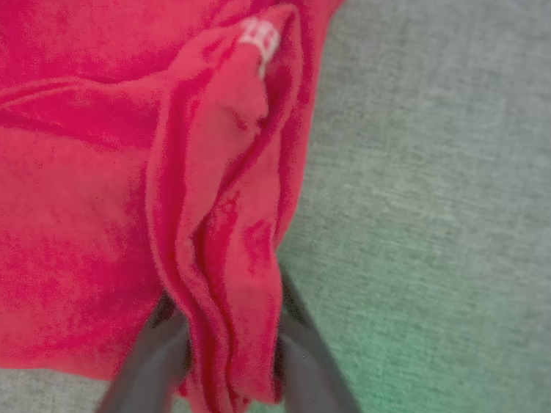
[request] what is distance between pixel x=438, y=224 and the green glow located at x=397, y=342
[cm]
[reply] The distance is about 3.3 centimetres.
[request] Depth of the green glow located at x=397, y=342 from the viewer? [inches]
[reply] I'd say 3.9 inches.
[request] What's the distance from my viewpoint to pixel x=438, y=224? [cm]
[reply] About 10.0 centimetres.
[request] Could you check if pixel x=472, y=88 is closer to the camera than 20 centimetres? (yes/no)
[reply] Yes
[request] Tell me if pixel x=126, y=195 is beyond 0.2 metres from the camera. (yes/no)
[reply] No
